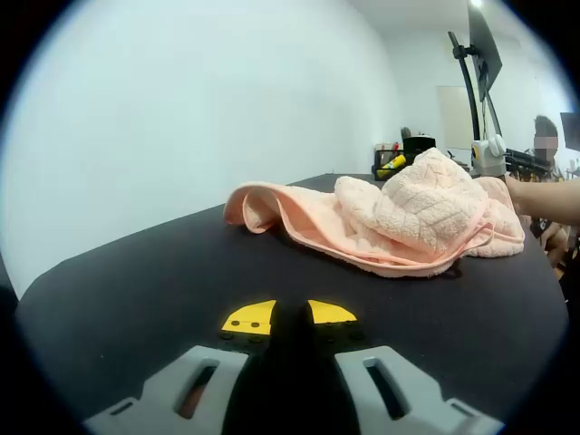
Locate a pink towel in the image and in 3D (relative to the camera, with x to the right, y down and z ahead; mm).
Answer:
(398, 217), at (86, -1, 143)

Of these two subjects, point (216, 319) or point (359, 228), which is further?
point (359, 228)

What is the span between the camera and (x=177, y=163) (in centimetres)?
40.2

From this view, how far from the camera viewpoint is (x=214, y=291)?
0.14 meters

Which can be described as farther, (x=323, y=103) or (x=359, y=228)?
(x=323, y=103)

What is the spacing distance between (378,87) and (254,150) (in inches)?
57.24

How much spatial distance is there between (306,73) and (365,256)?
0.84m

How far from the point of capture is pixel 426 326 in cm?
7.8

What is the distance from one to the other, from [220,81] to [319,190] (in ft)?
1.44

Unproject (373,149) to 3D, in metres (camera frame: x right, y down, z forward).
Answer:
(0.564, -0.489, 1.230)

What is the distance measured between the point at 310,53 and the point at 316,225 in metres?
0.92

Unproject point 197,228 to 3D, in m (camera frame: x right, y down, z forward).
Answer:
(-0.177, 0.018, 0.318)

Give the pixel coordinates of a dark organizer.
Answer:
(398, 163)

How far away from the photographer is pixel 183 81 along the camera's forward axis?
0.35 metres

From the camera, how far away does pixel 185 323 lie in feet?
0.35

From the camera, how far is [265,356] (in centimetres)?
6.2

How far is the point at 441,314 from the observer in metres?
0.08

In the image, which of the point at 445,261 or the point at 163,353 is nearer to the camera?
the point at 163,353

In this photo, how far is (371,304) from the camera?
11.0cm

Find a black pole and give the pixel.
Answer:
(472, 100)

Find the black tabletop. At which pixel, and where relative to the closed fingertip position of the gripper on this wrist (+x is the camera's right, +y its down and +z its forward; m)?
(136, 272), offset (-0.199, 0.018, 0.053)
